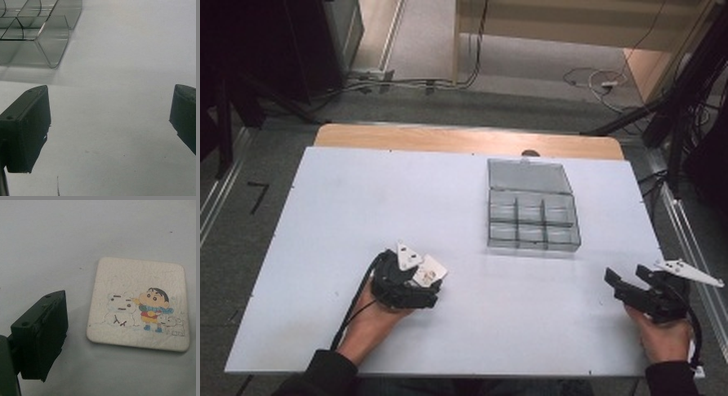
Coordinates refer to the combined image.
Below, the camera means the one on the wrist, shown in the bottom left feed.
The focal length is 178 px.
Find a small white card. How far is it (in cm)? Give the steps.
Location: (137, 306)
Endpoints: (92, 298), (187, 308)
Span in pixels = √((187 - 92)² + (308 - 298)²) = 96 px
Actual span ≈ 5.8 cm
Distance from the camera = focal length · actual span / span in pixels = 178 · 5.8 / 96 = 10.8 cm
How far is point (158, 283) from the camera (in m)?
0.113
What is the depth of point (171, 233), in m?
0.137
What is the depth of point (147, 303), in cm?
10.7
